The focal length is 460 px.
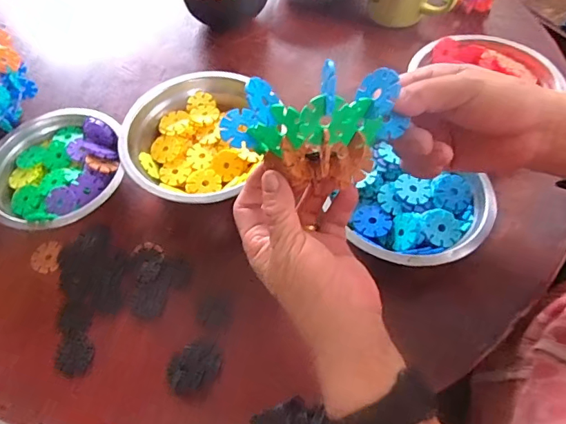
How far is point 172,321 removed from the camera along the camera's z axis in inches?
15.30

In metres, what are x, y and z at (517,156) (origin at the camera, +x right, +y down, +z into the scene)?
(0.158, -0.039, 0.335)

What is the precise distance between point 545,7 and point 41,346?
39.35 inches

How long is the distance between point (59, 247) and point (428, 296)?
13.30 inches

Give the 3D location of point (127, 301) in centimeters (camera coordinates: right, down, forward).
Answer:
(-13.8, 7.9, 39.9)

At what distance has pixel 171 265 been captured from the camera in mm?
412

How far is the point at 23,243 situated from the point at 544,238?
0.481m

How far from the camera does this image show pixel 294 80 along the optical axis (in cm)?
54.8

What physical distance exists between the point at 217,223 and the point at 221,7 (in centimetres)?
31.2

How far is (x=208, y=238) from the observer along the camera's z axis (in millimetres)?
421

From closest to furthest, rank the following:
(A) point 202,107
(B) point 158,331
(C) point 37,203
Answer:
(B) point 158,331, (C) point 37,203, (A) point 202,107

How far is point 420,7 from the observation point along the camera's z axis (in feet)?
1.871

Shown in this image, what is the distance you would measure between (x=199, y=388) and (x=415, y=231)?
217mm

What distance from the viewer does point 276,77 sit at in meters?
0.550

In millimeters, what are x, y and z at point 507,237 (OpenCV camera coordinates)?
(199, 22, 443)

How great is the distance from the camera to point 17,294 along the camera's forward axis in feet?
1.296

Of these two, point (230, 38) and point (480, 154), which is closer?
point (480, 154)

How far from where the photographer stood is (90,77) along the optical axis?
550 millimetres

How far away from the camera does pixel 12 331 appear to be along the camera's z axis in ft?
1.242

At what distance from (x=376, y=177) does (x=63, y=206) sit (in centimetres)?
29.3

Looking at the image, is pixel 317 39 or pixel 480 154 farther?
pixel 317 39

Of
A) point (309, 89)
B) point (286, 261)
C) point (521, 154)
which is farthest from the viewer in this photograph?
point (309, 89)
